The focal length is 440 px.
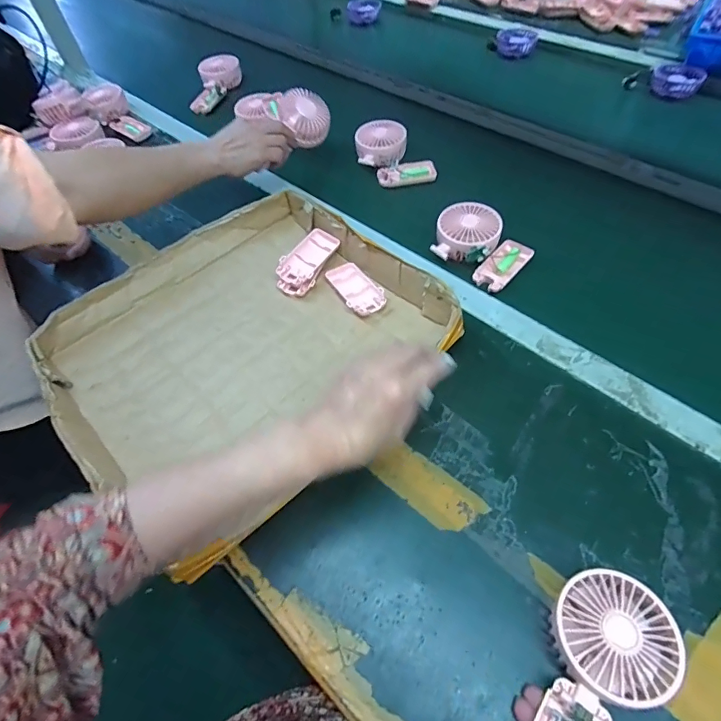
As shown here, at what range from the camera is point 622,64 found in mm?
951

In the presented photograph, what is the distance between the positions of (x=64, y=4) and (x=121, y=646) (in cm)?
270.8

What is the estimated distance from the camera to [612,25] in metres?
1.078

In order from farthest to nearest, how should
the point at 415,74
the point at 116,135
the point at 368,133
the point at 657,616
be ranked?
the point at 415,74 → the point at 116,135 → the point at 368,133 → the point at 657,616

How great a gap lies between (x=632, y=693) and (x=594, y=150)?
79.6 cm

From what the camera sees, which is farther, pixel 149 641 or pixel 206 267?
pixel 206 267

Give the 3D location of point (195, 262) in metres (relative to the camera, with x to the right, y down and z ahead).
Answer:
(-0.234, -0.139, 0.625)

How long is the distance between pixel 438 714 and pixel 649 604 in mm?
184

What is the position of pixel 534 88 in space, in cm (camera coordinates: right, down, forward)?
(41.7, -65.5, 105.9)

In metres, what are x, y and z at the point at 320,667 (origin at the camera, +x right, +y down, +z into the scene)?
(-0.033, 0.253, 0.364)

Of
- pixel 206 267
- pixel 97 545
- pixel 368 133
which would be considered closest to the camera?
pixel 97 545

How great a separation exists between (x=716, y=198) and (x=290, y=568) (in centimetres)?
82.7

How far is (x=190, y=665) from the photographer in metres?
0.509

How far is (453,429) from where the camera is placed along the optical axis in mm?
480

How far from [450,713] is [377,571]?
11.5 cm

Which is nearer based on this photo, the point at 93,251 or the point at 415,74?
the point at 93,251

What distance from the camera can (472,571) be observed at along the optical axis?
0.400m

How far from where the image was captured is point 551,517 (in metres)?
0.422

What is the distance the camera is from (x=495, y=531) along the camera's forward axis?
416mm

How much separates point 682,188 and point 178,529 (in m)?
0.850

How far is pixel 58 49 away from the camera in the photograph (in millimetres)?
1128

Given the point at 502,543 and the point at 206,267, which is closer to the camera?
the point at 502,543

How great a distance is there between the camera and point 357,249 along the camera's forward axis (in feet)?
1.994
